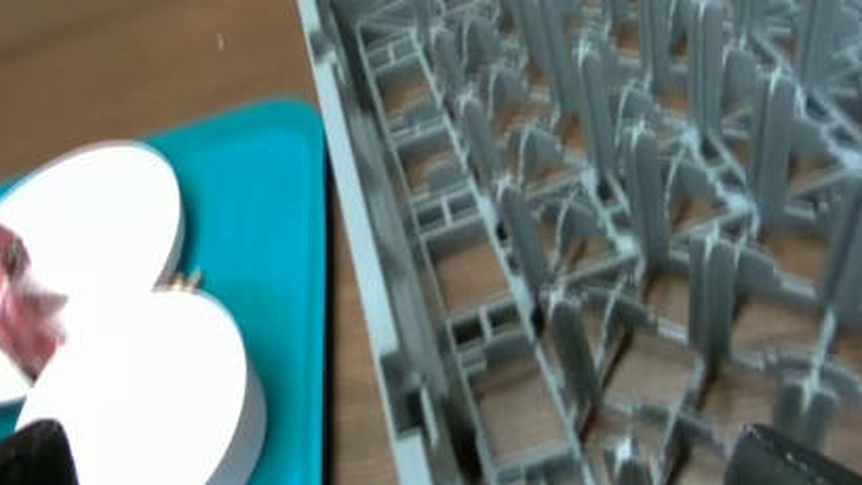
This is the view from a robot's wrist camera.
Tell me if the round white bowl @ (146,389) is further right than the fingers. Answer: nope
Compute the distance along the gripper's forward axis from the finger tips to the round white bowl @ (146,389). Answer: 20.5 centimeters
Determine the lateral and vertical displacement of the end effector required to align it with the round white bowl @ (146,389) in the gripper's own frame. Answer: 12.8 centimeters left / 15.7 centimeters down
